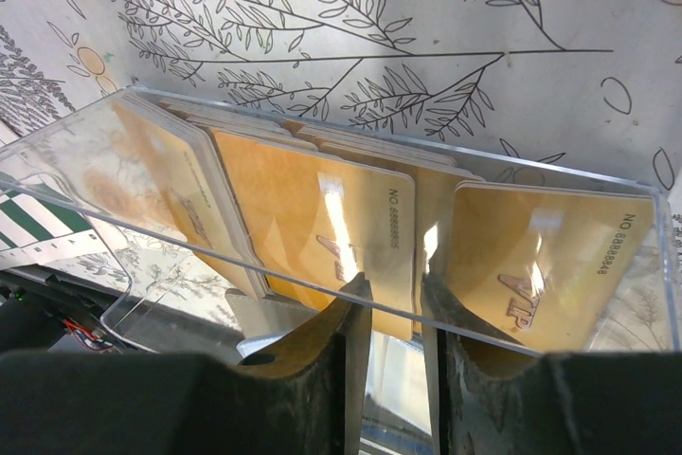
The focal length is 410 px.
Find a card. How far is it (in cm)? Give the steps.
Location: (546, 242)
Opposite edges: (449, 260), (621, 277)
Size in the image = √((621 - 449)² + (277 - 260)²) = 173 px
Physical size ≈ 5.3 cm
Distance from the camera = focal length × physical size / size in the image = 410 × 5.3 / 173 = 12.6 cm
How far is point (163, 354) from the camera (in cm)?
3.5
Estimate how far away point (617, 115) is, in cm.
10.1
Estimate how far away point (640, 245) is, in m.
0.117
